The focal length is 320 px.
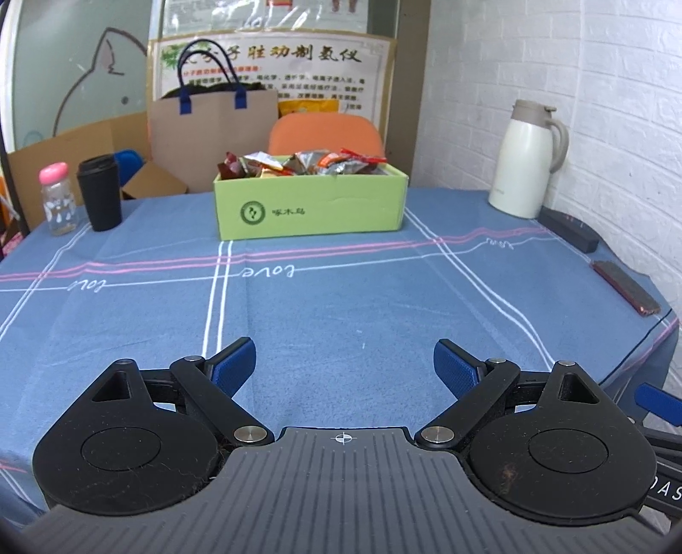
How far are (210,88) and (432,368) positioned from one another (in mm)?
1116

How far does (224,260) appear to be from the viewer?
0.389 metres

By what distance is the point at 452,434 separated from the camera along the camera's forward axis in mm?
62

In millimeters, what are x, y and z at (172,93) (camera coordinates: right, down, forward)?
(-599, -598, 844)

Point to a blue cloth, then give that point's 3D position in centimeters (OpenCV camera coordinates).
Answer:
(341, 307), at (-0.7, 4.1, 32.8)

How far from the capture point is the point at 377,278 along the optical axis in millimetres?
380

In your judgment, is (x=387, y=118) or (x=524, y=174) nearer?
(x=524, y=174)

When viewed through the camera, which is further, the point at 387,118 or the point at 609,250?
the point at 387,118

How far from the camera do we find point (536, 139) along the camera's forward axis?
54.1 centimetres

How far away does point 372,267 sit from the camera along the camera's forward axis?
0.400m

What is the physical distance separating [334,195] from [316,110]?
2.782ft

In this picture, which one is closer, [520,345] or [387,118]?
[520,345]

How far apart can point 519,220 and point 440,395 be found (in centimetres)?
51.8

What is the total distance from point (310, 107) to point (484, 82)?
64.7cm

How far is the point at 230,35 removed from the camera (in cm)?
88.4

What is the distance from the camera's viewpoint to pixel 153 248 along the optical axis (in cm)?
40.3

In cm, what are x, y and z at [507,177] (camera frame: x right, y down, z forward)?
(35.0, -19.9, 61.3)

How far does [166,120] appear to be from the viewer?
2.595ft

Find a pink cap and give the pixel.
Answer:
[53,173]
